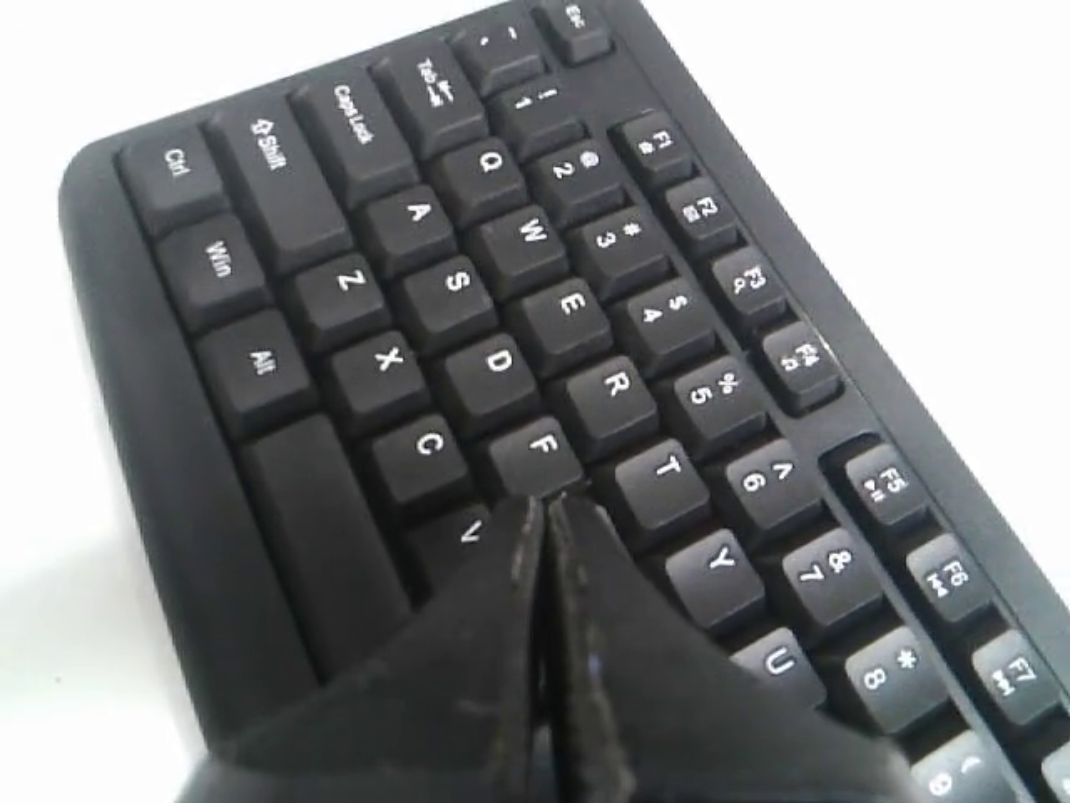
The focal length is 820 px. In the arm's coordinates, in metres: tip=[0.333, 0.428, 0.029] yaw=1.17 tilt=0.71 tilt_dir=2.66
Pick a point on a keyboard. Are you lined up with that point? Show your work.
Keyboard: at (462, 266)
Going straight down, the gripper lands at: (528, 609)
Error right in the image ≈ -0.014 m
Error up in the image ≈ 0.066 m
Image right, in the arm's axes = (cos(yaw), sin(yaw)) = (cos(1.17), sin(1.17)) = (0.390, 0.921)
Image up, in the arm's axes = (-sin(yaw), cos(yaw)) = (-0.921, 0.390)
Move = error right * image right + error up * image up = -0.014 * (0.390, 0.921) + 0.066 * (-0.921, 0.390) = (-0.066, 0.013) m
Target = tip + move = (0.333, 0.428) + (-0.066, 0.013) = (0.267, 0.441) m
Length of the move = sqrt((-0.066)^2 + 0.013^2) = 0.067 m
Lined up (within 0.02 m)? 0.067 >= 0.02, so no
